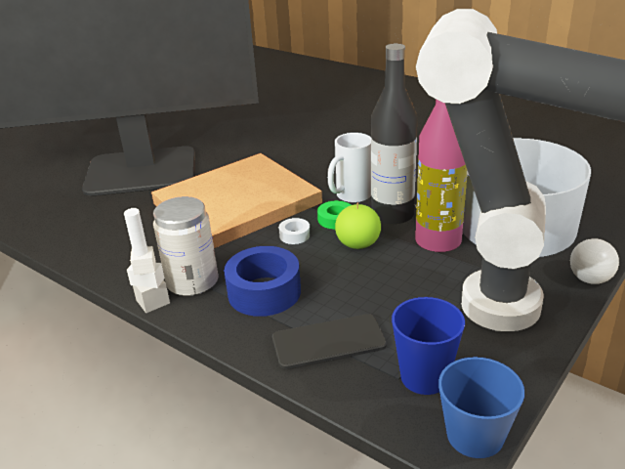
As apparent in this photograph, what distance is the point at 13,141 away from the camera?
1.56 m

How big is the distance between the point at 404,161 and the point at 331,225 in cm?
16.7

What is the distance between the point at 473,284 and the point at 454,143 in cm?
20.9

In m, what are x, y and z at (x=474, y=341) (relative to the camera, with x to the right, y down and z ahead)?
(0.220, 0.146, 0.919)

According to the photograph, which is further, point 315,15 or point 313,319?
point 315,15

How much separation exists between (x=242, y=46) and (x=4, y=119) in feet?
1.57

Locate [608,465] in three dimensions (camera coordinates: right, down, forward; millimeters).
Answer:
(726, 566, 1653)

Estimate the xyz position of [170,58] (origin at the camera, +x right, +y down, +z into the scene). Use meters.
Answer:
(-0.268, -0.332, 1.271)

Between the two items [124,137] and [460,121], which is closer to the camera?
[460,121]

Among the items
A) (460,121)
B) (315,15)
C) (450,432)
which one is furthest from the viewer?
(315,15)

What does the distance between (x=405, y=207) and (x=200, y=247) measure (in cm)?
37.4

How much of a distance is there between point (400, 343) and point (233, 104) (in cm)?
70.8

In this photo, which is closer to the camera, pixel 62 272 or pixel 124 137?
pixel 62 272

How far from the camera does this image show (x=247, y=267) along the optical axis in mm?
1038

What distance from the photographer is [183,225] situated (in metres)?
0.96

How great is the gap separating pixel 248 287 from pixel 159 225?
157mm

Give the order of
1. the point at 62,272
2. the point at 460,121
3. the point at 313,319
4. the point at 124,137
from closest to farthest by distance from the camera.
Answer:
the point at 460,121 → the point at 313,319 → the point at 62,272 → the point at 124,137

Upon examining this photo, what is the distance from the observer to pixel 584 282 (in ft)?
3.32

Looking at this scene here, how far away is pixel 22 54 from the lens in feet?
4.04

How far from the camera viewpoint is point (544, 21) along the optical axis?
1503mm

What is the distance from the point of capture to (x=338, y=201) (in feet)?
3.97

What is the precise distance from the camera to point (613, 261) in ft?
3.19

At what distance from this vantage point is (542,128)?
1470 millimetres
